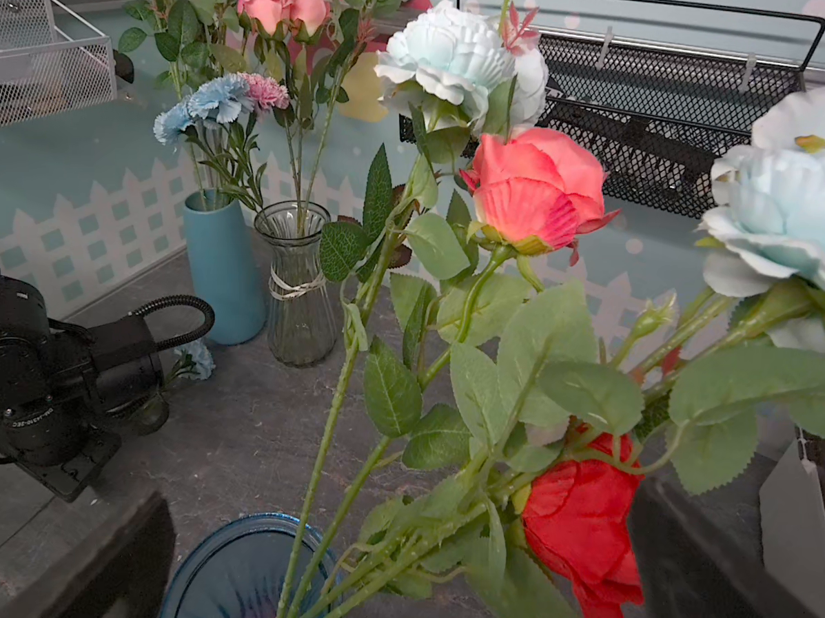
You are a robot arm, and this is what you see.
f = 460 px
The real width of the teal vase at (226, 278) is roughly 0.088 meters.
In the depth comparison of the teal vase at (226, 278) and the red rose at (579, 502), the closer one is the red rose.
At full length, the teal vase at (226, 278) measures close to 0.216 meters.
